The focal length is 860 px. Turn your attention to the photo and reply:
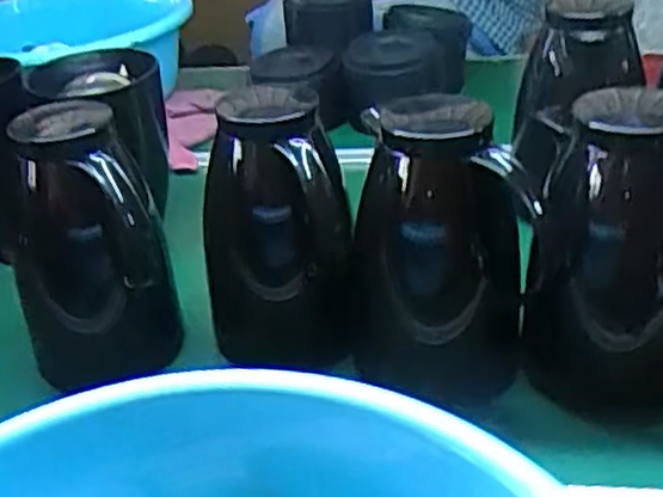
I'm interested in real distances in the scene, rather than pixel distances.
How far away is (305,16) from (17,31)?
28.8 cm

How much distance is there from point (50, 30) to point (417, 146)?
1.433 feet

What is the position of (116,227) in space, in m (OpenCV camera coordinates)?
(-0.156, -0.015, 0.614)

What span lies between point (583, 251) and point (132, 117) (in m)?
0.392

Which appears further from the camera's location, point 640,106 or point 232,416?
point 640,106

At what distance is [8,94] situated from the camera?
0.661 metres

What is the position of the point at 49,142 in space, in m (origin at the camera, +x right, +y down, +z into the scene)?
(-0.181, -0.068, 0.538)

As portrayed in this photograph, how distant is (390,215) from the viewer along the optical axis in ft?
2.294

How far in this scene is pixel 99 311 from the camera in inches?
25.34

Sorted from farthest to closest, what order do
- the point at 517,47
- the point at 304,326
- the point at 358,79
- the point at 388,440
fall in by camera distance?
the point at 517,47 > the point at 358,79 > the point at 304,326 > the point at 388,440

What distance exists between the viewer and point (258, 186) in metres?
0.645

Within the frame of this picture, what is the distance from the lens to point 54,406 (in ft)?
1.448

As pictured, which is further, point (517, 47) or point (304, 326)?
point (517, 47)

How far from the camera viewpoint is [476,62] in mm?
1061

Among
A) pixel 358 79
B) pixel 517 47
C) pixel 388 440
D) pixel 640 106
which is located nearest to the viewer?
pixel 388 440

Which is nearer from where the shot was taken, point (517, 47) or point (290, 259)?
point (290, 259)

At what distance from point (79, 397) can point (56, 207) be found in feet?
0.759

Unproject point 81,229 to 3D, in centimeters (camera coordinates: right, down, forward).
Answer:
(-18.8, -1.4, 63.4)

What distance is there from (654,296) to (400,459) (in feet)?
0.932

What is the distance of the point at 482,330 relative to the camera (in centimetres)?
68.5

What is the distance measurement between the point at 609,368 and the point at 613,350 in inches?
0.60

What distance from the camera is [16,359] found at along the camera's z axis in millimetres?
670

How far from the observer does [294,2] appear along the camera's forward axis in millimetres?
859
